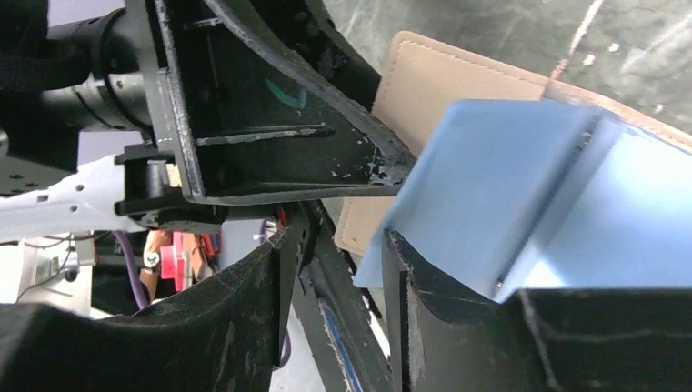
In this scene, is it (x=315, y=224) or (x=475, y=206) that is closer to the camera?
(x=475, y=206)

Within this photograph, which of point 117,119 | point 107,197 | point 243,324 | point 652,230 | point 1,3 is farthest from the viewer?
point 107,197

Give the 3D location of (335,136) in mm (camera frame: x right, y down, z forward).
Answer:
(-4, -21, 137)

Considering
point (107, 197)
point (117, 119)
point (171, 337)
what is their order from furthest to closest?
point (107, 197) → point (117, 119) → point (171, 337)

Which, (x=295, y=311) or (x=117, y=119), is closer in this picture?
(x=117, y=119)

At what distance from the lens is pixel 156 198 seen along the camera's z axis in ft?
1.147

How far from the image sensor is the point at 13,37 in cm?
15.5

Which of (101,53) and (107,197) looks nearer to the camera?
(101,53)

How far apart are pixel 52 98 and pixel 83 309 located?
2.925ft

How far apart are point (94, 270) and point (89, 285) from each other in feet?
0.110

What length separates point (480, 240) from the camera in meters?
0.151

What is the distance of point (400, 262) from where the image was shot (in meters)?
0.102

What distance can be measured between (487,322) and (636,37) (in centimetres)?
13.4

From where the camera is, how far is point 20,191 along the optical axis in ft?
0.774

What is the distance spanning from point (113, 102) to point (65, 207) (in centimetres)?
22.2

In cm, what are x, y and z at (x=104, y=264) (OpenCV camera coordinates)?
(-55.4, 15.6, 91.1)

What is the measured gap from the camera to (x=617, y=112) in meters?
0.131

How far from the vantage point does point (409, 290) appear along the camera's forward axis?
3.34 inches

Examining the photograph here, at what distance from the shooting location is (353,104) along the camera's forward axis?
0.434 feet

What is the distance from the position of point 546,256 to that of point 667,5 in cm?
9.3

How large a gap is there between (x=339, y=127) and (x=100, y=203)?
11.70 inches

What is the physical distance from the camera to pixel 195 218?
1.194ft

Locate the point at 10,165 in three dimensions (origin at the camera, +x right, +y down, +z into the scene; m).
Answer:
(-0.174, -0.016, 0.205)
